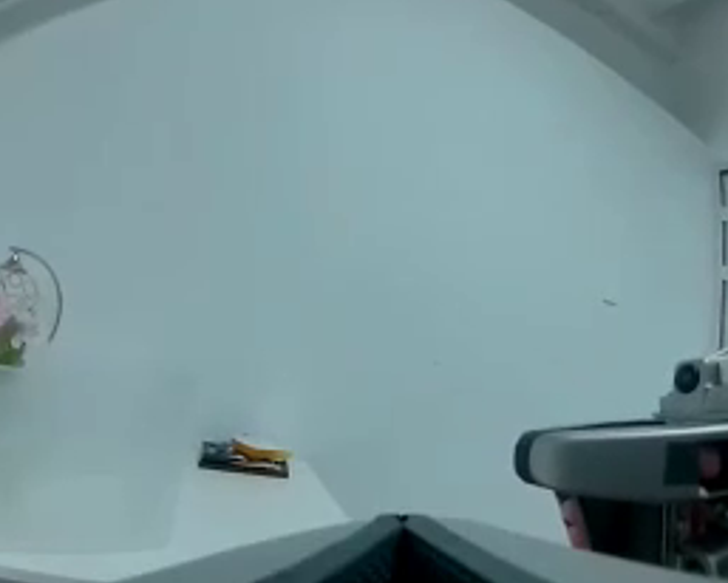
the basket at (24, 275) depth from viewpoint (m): 0.8
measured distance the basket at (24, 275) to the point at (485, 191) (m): 1.3
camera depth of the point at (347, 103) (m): 1.2
